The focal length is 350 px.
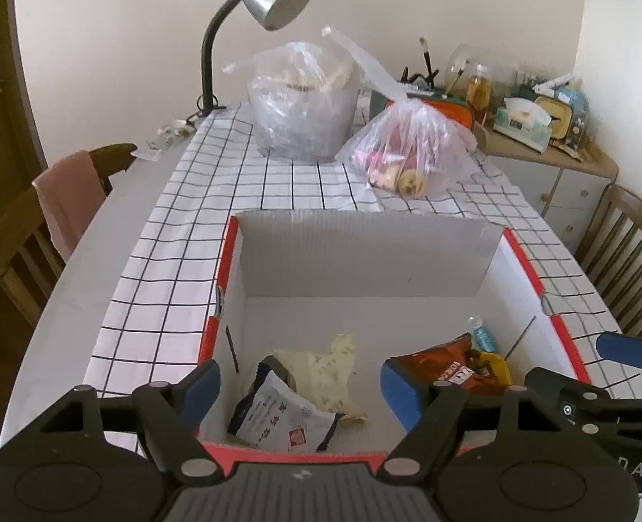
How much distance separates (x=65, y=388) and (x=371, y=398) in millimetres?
294

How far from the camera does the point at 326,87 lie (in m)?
0.55

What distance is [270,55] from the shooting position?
547 millimetres

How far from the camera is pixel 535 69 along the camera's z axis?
851 mm

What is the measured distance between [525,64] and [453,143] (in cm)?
74.4

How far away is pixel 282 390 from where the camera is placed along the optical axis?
231mm

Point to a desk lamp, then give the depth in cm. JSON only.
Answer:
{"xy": [258, 11], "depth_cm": 50.4}

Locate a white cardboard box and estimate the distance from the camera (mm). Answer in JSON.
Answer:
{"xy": [364, 257], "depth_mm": 334}

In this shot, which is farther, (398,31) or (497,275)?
(398,31)

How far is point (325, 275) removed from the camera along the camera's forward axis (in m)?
0.35

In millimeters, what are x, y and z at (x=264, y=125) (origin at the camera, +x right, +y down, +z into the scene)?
(-99, -244, 583)

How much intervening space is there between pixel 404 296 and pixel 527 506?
334 millimetres

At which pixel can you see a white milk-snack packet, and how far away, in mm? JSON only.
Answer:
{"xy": [282, 413], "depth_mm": 227}

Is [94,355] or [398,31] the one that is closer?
[94,355]

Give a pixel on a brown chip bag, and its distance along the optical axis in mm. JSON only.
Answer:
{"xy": [438, 368], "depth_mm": 253}

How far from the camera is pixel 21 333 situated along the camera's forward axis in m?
1.11

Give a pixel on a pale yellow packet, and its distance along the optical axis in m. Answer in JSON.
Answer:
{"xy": [323, 368], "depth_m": 0.247}

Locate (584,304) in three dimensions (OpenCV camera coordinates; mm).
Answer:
(374, 53, 382)

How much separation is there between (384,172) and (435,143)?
9.6 cm

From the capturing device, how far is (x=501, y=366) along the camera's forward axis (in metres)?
0.26

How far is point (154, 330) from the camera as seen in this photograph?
0.32m

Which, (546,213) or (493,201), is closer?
(493,201)

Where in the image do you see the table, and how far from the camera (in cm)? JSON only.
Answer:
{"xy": [108, 237], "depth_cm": 42.7}
